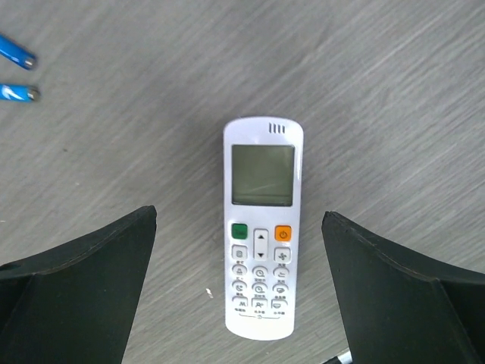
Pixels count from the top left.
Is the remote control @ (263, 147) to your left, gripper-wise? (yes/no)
No
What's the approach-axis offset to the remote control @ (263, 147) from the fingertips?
Close to 1.7 in.
